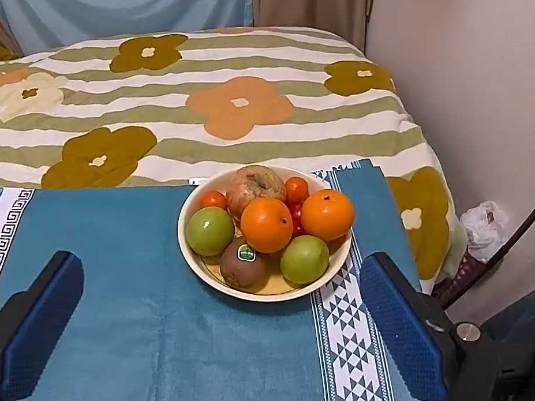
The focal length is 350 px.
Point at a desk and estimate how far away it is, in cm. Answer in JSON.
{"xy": [161, 371], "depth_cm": 30.3}
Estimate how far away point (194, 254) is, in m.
0.388
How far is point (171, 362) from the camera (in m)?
0.311
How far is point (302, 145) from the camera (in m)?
0.832
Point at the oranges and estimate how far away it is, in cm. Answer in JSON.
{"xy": [268, 224], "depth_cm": 34.3}
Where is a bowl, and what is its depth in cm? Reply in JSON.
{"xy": [198, 262], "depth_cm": 37.8}
